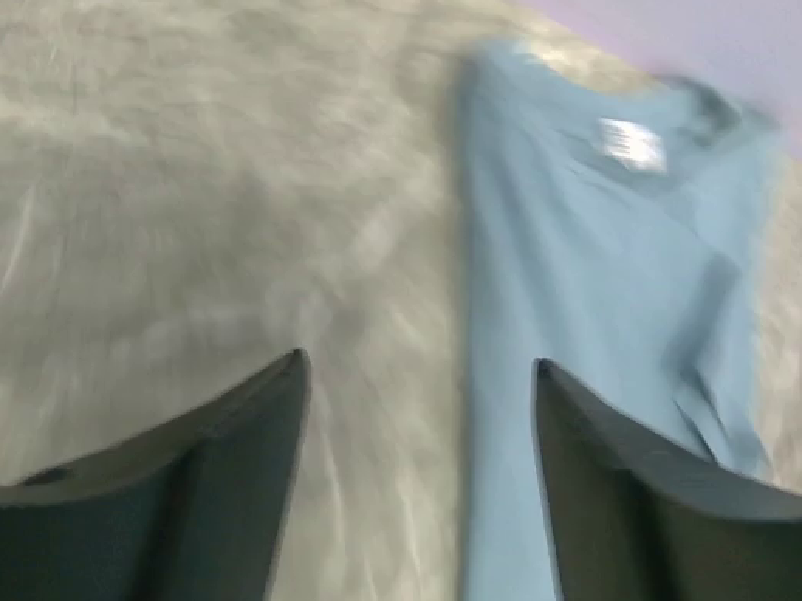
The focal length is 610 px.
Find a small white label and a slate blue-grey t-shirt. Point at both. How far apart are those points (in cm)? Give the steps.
Small white label: pixel (632, 143), depth ~ 34.4 cm
Slate blue-grey t-shirt: pixel (618, 208), depth ~ 34.1 cm
Difference across the image ~ 3.9 cm
Depth difference = 34.4 - 34.1 = 0.3 cm
Straight-line distance = sqrt(difference across the image**2 + depth difference**2) = sqrt(3.9**2 + 0.3**2) = 3.9 cm
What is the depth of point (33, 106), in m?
0.17
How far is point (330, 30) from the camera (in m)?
0.23
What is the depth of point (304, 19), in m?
0.22
